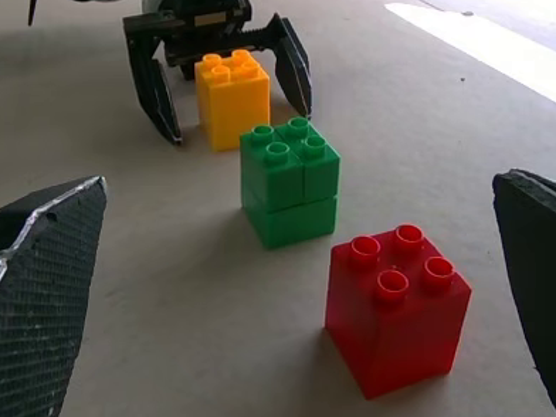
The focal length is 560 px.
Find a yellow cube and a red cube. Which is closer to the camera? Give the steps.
Yellow cube: at (231, 85), depth: about 27.2 cm
Red cube: at (396, 305), depth: about 15.7 cm
Comparison: 15.7 < 27.2
Closer: red cube
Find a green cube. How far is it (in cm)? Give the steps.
Location: (321, 160)
Edge pixels: (297, 118), (328, 196)
Apparent span = sqrt((328 - 297)^2 + (196 - 118)^2) = 84 px
Physical span: about 3.5 cm
Distance from the camera = focal length * physical span / apparent span = 560 * 3.5 / 84 = 23.3 cm
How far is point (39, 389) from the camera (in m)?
0.072
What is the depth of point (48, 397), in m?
0.075
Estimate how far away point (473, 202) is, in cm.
25.0
